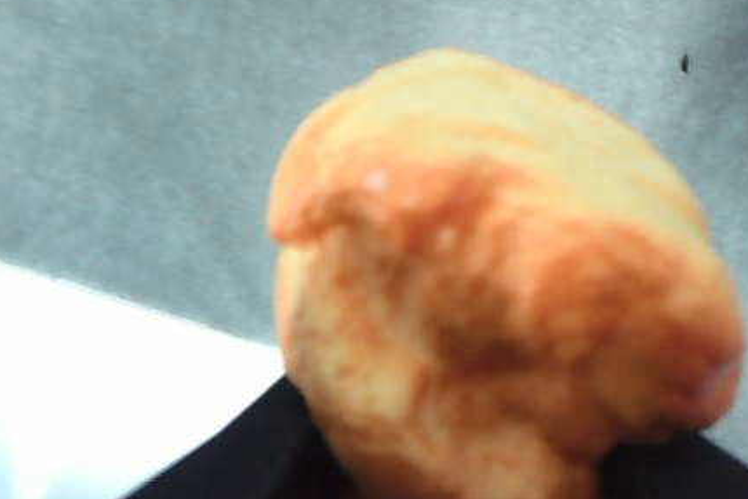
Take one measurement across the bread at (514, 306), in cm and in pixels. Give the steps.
True span ≈ 4.6 cm
Endpoints: (288, 369), (714, 252)
Span in the image = √((714 - 288)² + (369 - 252)²) = 442 px
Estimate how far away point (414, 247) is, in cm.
7.5
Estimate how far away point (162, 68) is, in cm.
30.7
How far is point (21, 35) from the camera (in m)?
0.329
